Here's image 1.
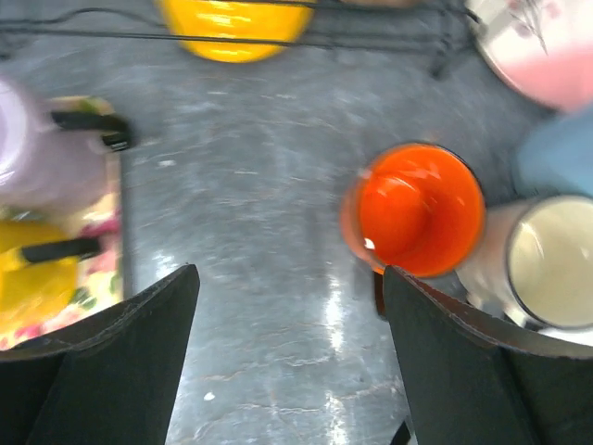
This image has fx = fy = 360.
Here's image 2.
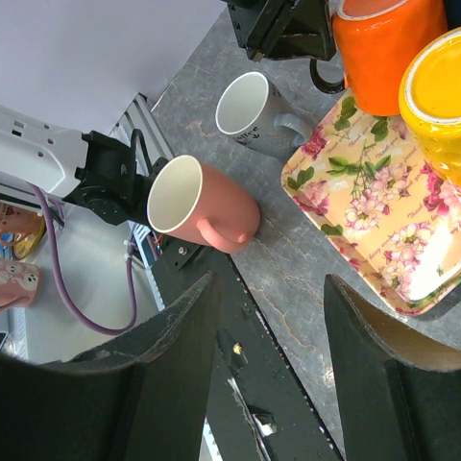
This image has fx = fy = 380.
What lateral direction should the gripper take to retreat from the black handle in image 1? right
